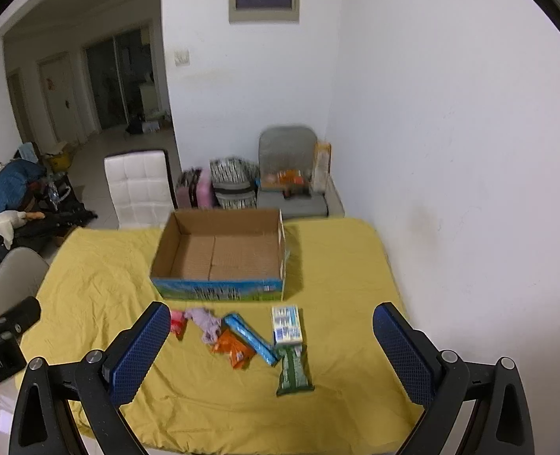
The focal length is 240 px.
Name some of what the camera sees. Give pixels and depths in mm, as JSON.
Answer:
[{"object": "dark green packet", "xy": [292, 371], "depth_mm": 434}, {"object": "orange snack packet", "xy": [234, 348], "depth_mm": 462}, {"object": "blue packet", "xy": [251, 339], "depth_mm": 488}, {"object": "yellow cloth", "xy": [115, 282], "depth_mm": 580}, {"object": "crumpled lilac cloth", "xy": [205, 321], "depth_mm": 501}, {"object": "pink suitcase", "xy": [198, 191], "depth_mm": 1352}]

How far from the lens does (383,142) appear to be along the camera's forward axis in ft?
2.290

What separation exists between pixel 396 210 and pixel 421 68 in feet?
1.332

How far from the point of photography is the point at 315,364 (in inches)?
18.27

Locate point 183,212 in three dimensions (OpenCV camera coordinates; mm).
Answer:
(-284, -46, 673)

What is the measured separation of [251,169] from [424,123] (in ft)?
3.775

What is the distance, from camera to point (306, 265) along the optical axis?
0.661 m

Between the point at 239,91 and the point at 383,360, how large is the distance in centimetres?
141.8

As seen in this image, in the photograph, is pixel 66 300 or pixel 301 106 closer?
pixel 66 300

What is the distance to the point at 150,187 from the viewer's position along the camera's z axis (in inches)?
42.31

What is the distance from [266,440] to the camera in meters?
0.337

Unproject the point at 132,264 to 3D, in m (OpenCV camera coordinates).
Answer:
(-0.448, 0.110, 0.637)

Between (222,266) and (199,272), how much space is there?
0.066m

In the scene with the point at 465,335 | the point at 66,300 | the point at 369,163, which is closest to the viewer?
the point at 465,335

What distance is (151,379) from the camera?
15.93 inches

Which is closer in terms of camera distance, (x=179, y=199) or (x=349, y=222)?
(x=349, y=222)

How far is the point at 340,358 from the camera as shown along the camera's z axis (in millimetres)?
472

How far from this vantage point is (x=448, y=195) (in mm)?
414
